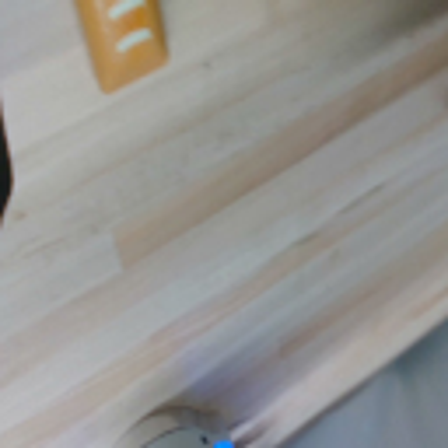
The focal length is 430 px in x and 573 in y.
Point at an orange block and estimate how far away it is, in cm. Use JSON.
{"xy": [124, 36], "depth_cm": 24.9}
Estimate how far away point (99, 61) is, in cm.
25.4
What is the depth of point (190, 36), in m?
0.300
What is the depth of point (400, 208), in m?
0.524
